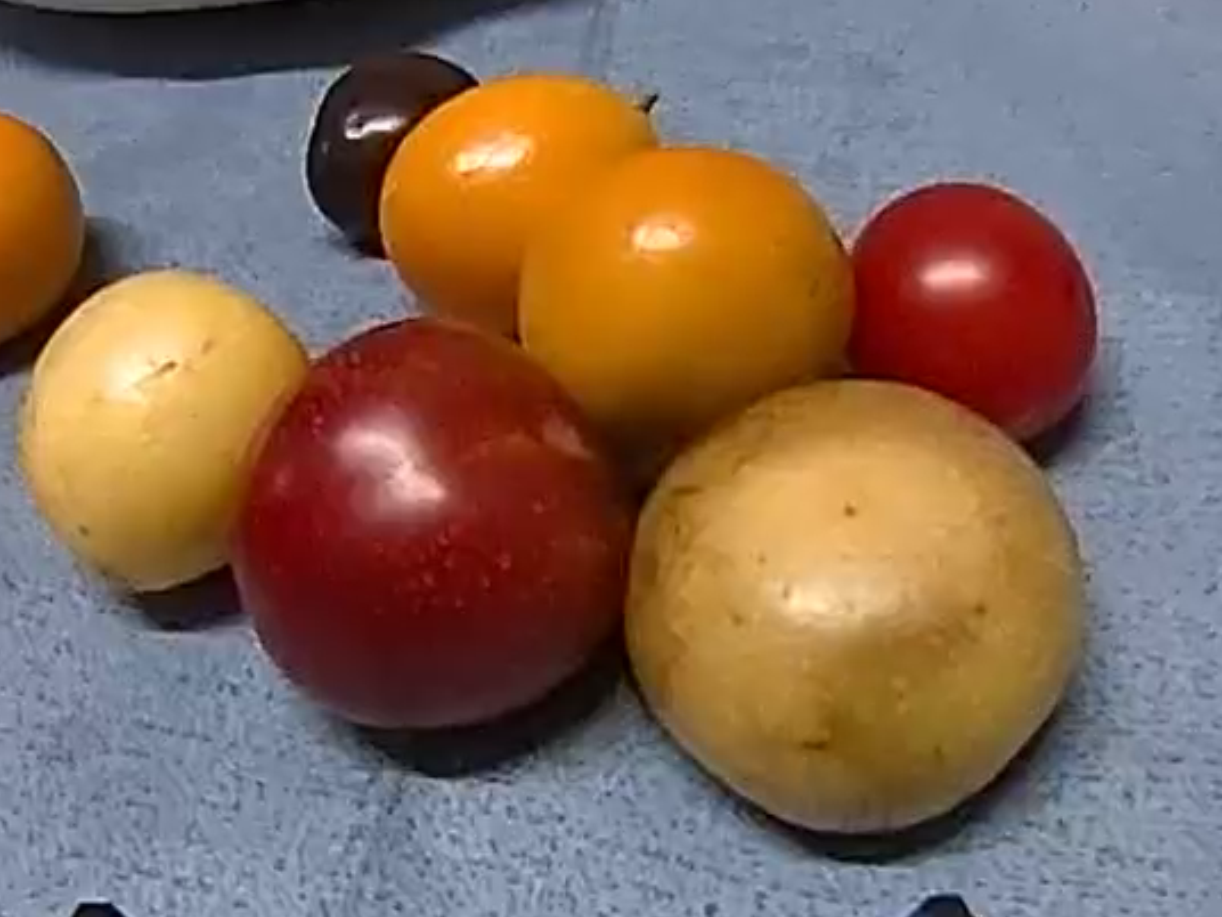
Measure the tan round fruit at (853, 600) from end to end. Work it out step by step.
Physical span ≈ 4.4 cm
Endpoints: (693, 761), (1014, 440)
Span in the image = sqrt((1014 - 693)^2 + (761 - 440)^2) = 454 px
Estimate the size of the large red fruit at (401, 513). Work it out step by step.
Physical span ≈ 4.0 cm
Endpoints: (281, 415), (588, 666)
Span in the image = sqrt((588 - 281)^2 + (666 - 415)^2) = 397 px
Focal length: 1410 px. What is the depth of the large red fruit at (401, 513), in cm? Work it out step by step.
Distance from the camera = focal length * physical span / span in the image = 1410 * 4.0 / 397 = 14.2 cm
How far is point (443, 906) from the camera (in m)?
0.140
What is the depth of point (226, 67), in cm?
25.7
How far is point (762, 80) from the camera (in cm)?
22.1
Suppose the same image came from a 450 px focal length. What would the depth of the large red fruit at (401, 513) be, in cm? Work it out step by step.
Distance from the camera = focal length * physical span / span in the image = 450 * 4.0 / 397 = 4.5 cm
